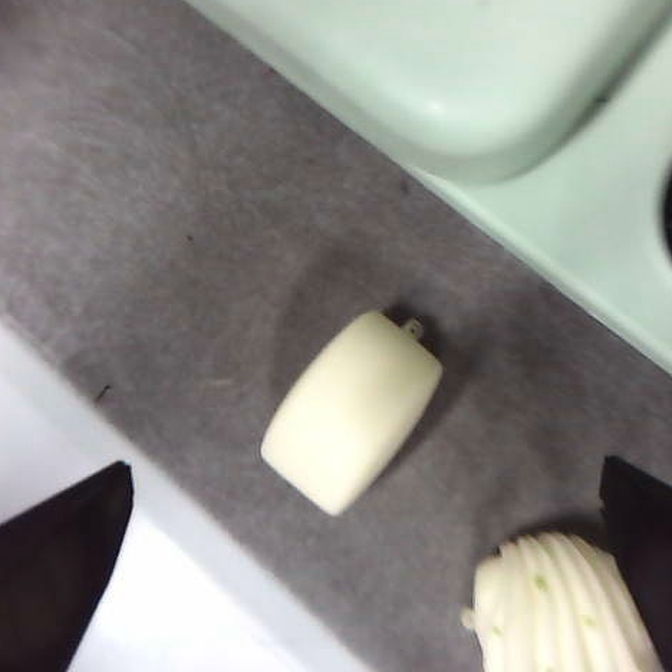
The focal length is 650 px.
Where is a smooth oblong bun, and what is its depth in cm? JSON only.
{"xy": [351, 408], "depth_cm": 19.2}
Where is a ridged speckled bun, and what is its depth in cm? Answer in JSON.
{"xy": [559, 606], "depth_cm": 18.9}
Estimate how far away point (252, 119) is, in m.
0.25
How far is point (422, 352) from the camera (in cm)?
21.0
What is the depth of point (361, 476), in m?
0.19
